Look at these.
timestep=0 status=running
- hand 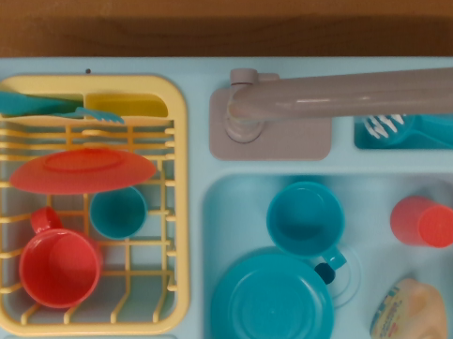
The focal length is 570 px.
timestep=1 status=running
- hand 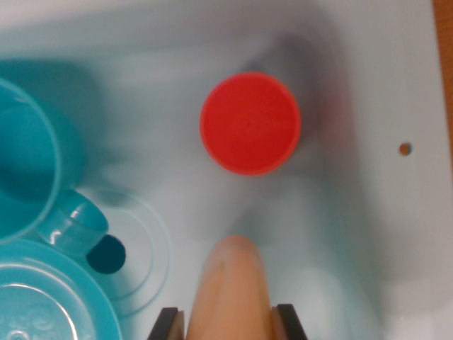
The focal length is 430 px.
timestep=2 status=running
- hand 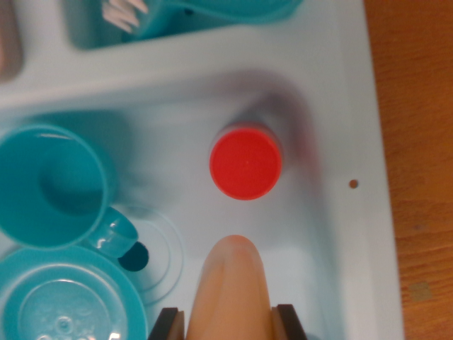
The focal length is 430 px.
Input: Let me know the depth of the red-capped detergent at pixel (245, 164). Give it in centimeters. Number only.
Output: 18.2
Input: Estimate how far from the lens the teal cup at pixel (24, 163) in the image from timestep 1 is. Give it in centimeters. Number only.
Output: 18.7
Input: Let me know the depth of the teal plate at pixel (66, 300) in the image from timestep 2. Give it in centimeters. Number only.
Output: 24.5
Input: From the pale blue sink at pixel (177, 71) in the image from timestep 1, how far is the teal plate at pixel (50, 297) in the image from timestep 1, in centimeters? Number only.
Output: 11.3
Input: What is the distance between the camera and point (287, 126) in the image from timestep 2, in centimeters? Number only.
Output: 22.4
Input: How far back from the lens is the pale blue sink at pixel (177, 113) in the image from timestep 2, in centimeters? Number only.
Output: 23.3
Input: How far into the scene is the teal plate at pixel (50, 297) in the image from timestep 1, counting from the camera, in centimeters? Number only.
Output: 19.1
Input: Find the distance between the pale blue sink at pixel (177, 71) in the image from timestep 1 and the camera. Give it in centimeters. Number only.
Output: 18.1
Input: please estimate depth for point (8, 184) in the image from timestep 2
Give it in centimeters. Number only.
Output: 21.4
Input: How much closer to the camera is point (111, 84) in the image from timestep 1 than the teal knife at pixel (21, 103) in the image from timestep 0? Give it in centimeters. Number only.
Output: 21.1
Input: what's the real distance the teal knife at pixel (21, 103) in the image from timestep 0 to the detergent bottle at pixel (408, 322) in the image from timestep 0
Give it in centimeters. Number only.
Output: 30.6
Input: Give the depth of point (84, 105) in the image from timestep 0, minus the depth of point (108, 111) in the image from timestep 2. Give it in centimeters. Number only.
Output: 18.1
